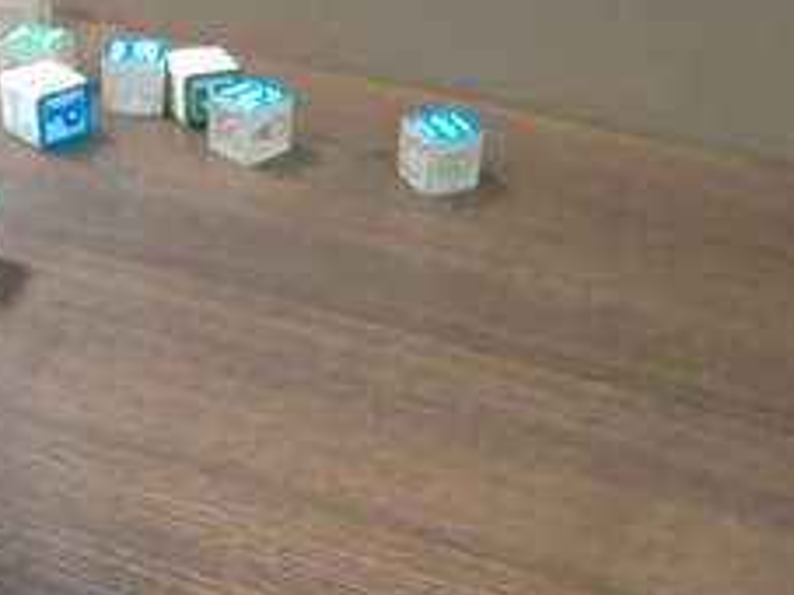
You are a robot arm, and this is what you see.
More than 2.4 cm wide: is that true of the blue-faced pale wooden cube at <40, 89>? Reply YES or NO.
YES.
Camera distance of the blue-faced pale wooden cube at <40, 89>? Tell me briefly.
54.1 cm.
